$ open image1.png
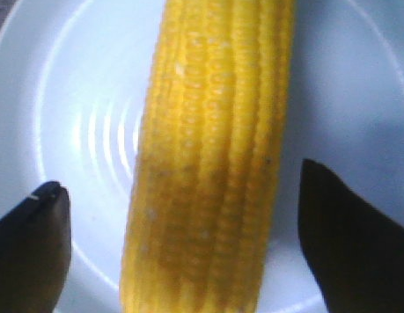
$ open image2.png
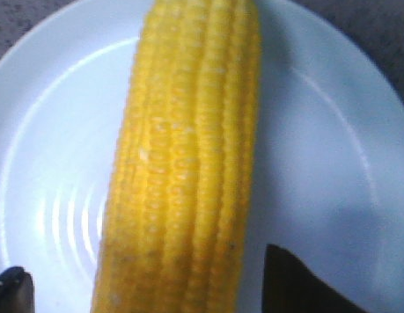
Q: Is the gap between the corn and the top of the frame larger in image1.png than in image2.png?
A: no
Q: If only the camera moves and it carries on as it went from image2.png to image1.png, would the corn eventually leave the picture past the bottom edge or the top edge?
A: the top edge
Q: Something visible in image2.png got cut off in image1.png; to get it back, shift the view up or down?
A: up
